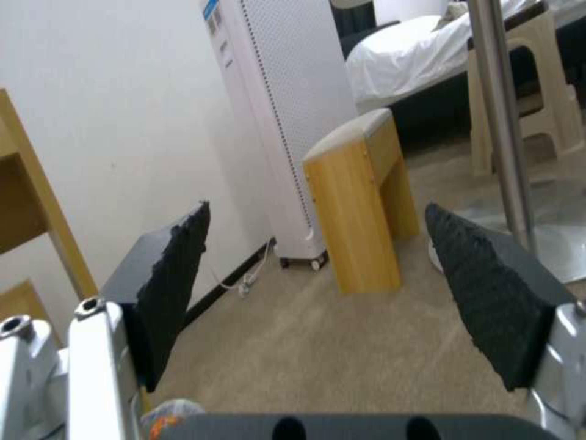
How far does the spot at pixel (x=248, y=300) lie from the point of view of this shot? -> Maybe 145.0 centimetres.
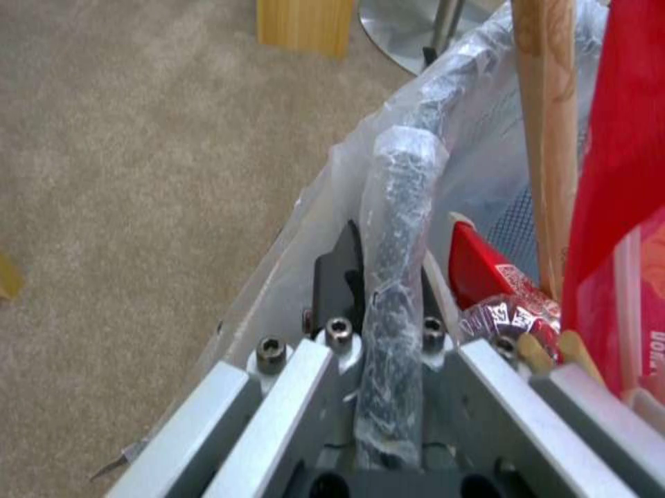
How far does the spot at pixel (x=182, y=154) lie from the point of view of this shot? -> Maybe 64.3 centimetres.
